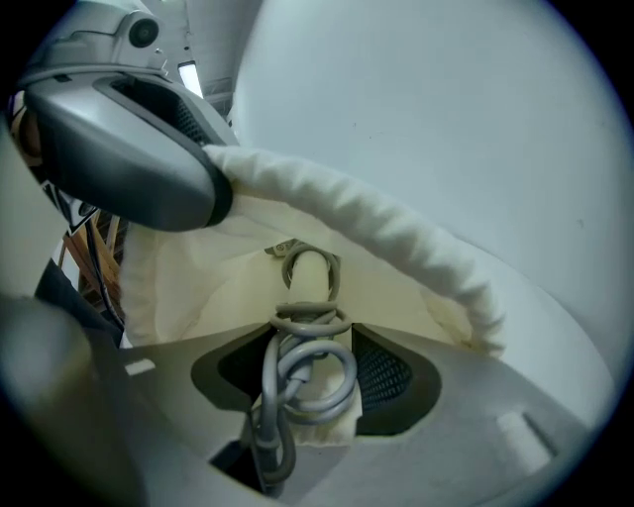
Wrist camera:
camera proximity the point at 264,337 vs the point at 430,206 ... point at 264,337
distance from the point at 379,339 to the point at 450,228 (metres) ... 0.300
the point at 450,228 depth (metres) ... 0.234
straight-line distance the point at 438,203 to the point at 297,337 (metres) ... 0.333
